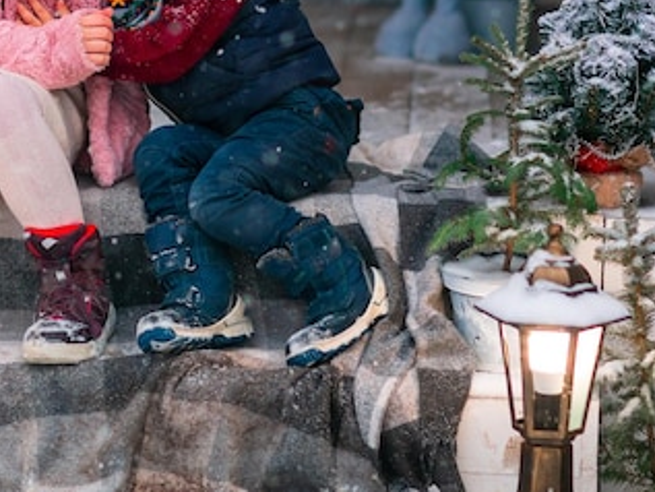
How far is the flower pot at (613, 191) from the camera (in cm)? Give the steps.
Opposite edges: (584, 181), (642, 177)
Actual span ~ 13.0 cm
Span in the image = sqrt((642 - 584)**2 + (181 - 177)**2) = 58 px
Focal length ~ 1870 px
Distance from the camera = focal length * actual span / span in the image = 1870 * 13.0 / 58 = 419.1 cm
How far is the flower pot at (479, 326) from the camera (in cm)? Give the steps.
Opposite edges: (492, 257), (480, 371)
Actual span ~ 23.8 cm
Span in the image = sqrt((492 - 480)**2 + (371 - 257)**2) = 115 px
Distance from the camera = focal length * actual span / span in the image = 1870 * 23.8 / 115 = 387.0 cm
